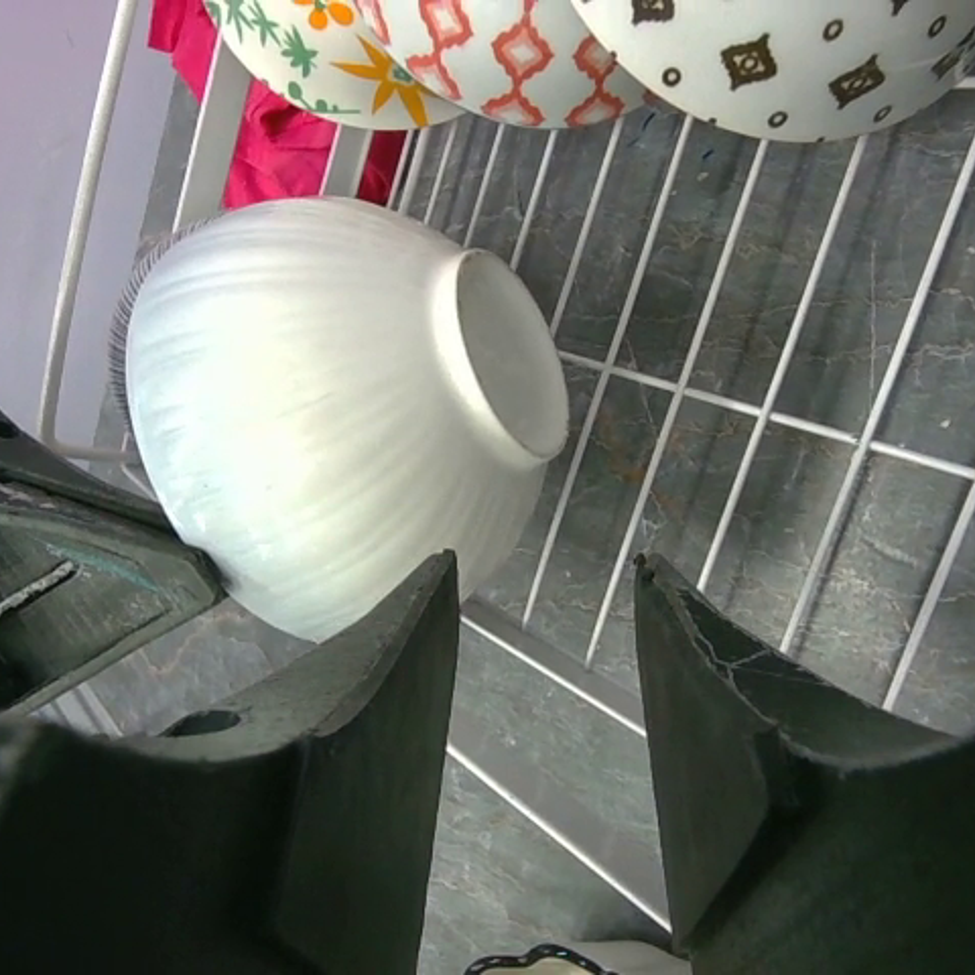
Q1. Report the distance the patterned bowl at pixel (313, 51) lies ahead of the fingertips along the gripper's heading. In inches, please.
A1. 7.0 in.

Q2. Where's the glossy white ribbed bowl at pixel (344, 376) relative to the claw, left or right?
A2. The glossy white ribbed bowl at pixel (344, 376)? left.

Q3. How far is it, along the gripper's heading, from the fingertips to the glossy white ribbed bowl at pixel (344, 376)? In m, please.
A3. 0.038 m forward.

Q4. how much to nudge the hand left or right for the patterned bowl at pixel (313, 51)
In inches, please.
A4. Probably 2.8 in to the left.

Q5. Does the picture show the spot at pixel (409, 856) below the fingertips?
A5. Yes.

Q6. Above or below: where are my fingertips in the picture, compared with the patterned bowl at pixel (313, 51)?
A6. The fingertips appear below the patterned bowl at pixel (313, 51) in the picture.

